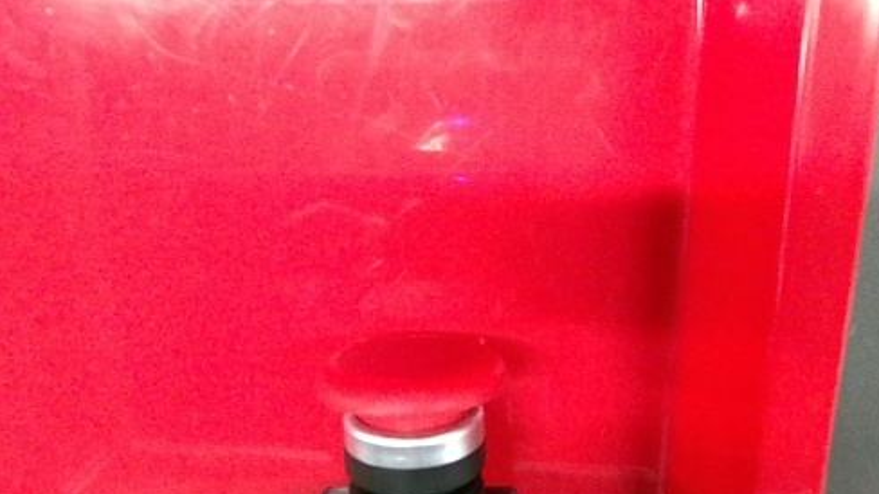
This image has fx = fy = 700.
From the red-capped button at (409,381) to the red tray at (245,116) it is 3 inches.
